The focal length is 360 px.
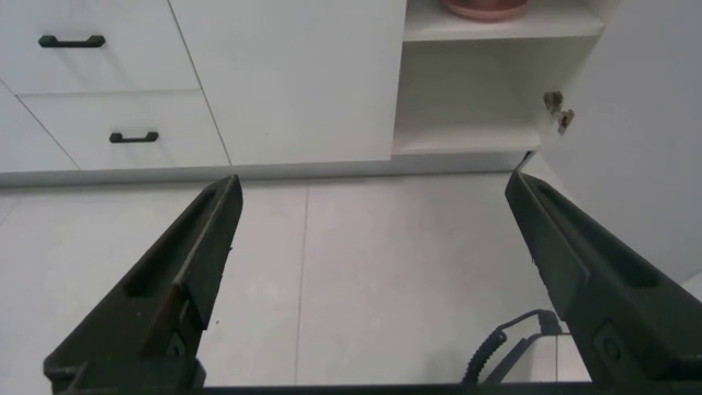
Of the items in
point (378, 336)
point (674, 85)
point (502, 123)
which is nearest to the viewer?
point (674, 85)

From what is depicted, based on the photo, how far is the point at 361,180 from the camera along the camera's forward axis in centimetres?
100.5

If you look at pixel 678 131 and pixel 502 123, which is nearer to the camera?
pixel 678 131

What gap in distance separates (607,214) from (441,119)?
439 mm

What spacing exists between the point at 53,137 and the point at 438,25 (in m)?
0.861

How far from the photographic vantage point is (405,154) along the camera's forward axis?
90.6 centimetres

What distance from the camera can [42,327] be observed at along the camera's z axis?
0.748 m

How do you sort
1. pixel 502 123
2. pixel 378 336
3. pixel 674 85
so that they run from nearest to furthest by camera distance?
pixel 674 85
pixel 378 336
pixel 502 123

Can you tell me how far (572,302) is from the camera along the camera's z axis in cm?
9.2

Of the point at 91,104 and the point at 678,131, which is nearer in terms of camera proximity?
the point at 678,131

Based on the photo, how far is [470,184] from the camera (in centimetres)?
99.9

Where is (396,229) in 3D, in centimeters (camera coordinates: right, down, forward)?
(12.4, 6.6, 90.4)

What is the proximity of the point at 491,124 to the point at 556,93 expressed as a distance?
16.9 centimetres

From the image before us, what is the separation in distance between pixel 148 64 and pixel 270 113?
0.242 metres

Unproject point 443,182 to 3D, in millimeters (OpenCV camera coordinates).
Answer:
(269, -58, 1003)

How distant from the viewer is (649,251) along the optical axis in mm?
627

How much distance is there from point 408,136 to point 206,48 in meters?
0.493

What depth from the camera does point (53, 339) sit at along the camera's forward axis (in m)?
0.730

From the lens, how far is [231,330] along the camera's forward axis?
2.445ft

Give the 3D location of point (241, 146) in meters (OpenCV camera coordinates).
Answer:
(-0.246, -0.134, 0.843)

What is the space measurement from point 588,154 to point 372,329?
0.580m

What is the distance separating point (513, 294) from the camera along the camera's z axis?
2.629 feet

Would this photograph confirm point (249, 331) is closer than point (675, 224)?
No
